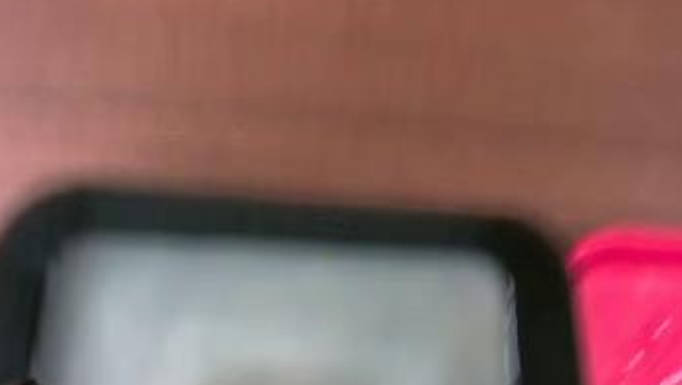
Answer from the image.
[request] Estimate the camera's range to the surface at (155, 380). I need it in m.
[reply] 0.218
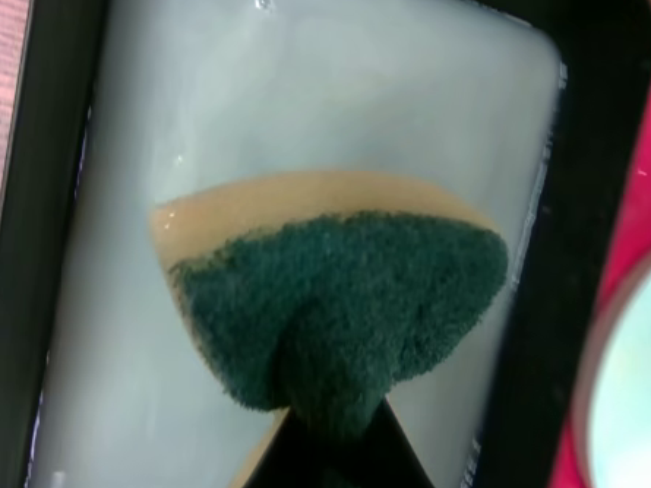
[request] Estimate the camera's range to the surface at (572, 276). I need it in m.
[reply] 0.173
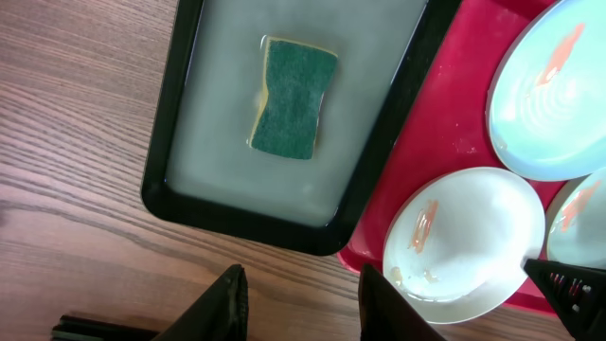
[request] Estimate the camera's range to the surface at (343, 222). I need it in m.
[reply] 0.302
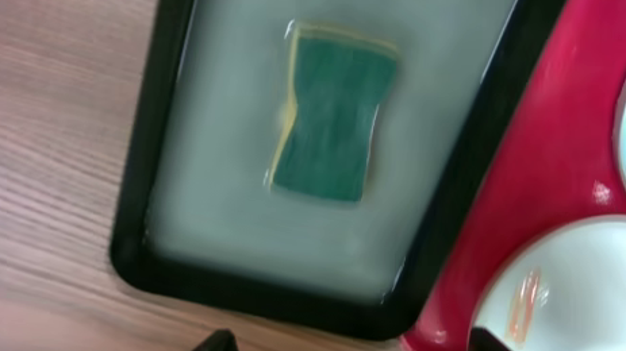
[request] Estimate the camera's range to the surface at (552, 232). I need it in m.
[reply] 0.294
